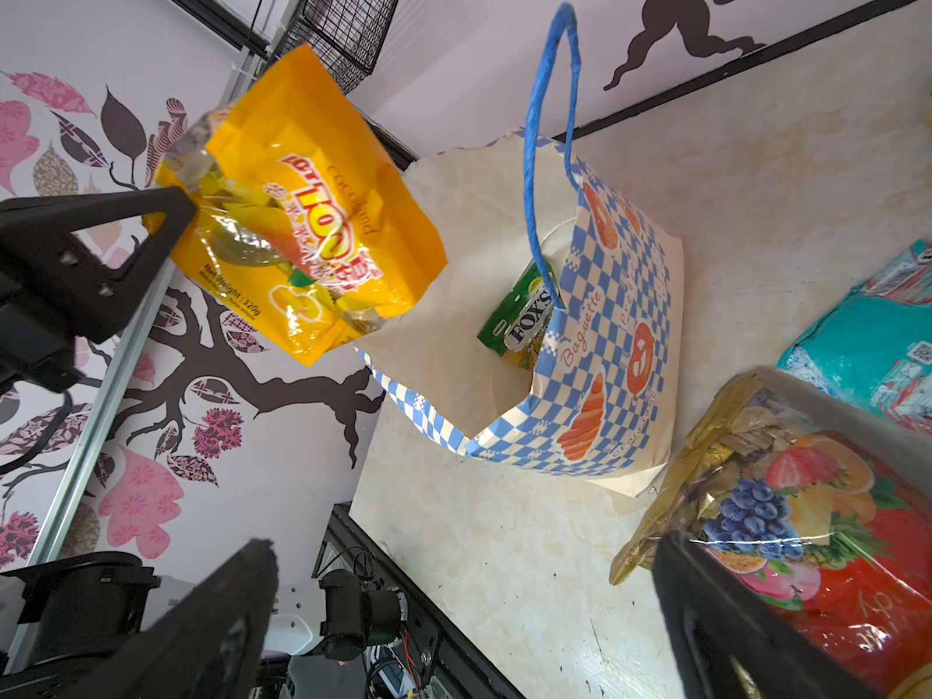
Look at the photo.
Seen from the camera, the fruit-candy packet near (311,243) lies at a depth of 229 millimetres.
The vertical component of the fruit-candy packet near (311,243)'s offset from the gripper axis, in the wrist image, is 31 millimetres up.
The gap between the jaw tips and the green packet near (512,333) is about 441 millimetres.
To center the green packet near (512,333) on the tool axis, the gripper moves 59 millimetres to the right and 145 millimetres down.
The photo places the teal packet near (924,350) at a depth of 258 millimetres.
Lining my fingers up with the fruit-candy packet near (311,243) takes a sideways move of 92 millimetres to the left.
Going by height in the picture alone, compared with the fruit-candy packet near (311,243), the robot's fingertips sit lower.
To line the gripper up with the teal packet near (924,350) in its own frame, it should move 301 millimetres to the right and 36 millimetres down.
